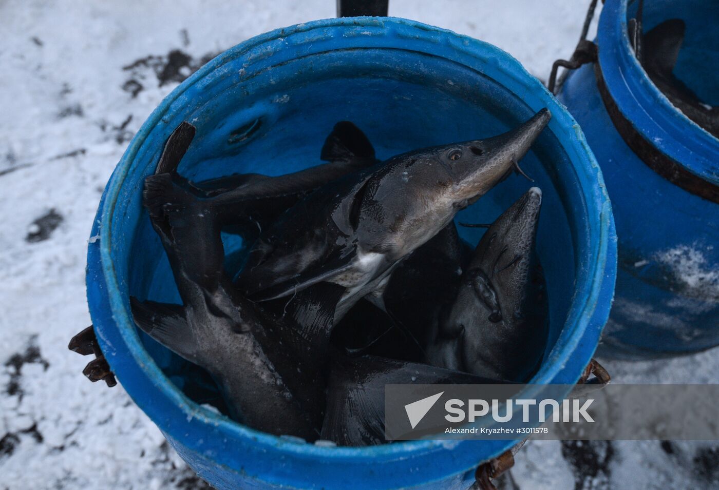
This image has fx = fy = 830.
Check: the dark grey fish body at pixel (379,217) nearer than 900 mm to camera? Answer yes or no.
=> Yes.
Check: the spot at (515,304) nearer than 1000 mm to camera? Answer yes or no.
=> Yes.
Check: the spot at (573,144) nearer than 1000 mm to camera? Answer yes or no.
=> Yes.
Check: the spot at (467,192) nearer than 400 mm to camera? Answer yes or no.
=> No.
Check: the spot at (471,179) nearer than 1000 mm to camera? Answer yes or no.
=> Yes.
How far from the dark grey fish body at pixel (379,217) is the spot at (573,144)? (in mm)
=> 147 mm.
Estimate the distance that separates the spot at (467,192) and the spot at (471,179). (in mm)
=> 12 mm.
